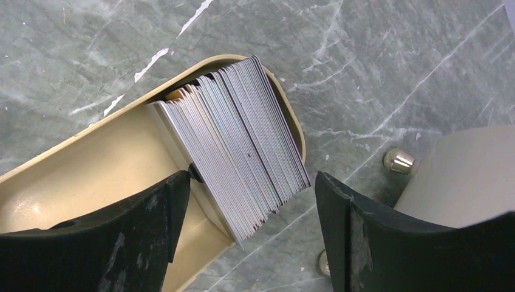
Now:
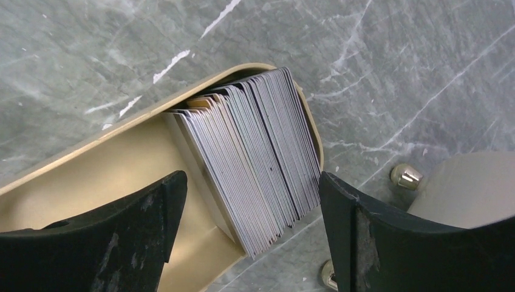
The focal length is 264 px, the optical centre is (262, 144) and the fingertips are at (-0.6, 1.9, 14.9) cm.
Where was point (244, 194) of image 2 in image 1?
[223, 180]
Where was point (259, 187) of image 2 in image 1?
[238, 173]
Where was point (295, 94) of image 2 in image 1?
[266, 81]
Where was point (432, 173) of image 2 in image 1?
[424, 156]
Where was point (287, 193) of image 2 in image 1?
[267, 178]
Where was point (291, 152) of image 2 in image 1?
[267, 137]
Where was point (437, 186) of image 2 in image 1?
[428, 168]
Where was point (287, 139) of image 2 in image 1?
[262, 125]
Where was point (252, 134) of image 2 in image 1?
[226, 120]
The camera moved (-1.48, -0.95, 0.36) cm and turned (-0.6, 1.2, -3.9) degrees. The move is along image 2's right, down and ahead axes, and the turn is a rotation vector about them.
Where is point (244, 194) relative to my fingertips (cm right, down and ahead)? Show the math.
Match in image 1: (223, 180)
Lens distortion: small
Without the rotation = (223, 180) rotated by (0.6, -1.2, 3.9) degrees = (215, 174)
Parallax in x = 215 - 244 = -29 px
Pixels from centre = 215 - 262 = -47 px
Depth = (focal length · move right - pixels from centre · move ahead) / parallax = (264 · (-1.48) - (-47) · 0.36) / (-29) = (-390.72 - (-16.92)) / (-29) = -373.8 / (-29) = 12.9 cm
Right of the camera = (x - centre x) · depth / focal length = (244 - 262) · 12.9 / 264 = -0.9 cm
Down from the camera = (y - centre y) · depth / focal length = (194 - 144) · 12.9 / 264 = 2.4 cm
From the fingertips = (right, down, depth) - fingertips = (-0.9, 2.4, 12.9) - (-0.6, 1.9, 14.9) = (-0.3, 0.5, -2.0) cm
Is that point where the fingertips would close? maybe
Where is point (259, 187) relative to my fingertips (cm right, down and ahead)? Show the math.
Match in image 1: (238, 173)
Lens distortion: small
Without the rotation = (238, 173) rotated by (0.6, -1.2, 3.9) degrees = (231, 168)
Parallax in x = 231 - 259 = -28 px
Pixels from centre = 231 - 262 = -31 px
Depth = (focal length · move right - pixels from centre · move ahead) / parallax = (264 · (-1.48) - (-31) · 0.36) / (-28) = (-390.72 - (-11.16)) / (-28) = -379.56 / (-28) = 13.6 cm
Right of the camera = (x - centre x) · depth / focal length = (259 - 262) · 13.6 / 264 = -0.2 cm
Down from the camera = (y - centre y) · depth / focal length = (187 - 144) · 13.6 / 264 = 2.2 cm
From the fingertips = (right, down, depth) - fingertips = (-0.2, 2.2, 13.6) - (-0.6, 1.9, 14.9) = (0.4, 0.3, -1.3) cm
Is that point where the fingertips would close? yes
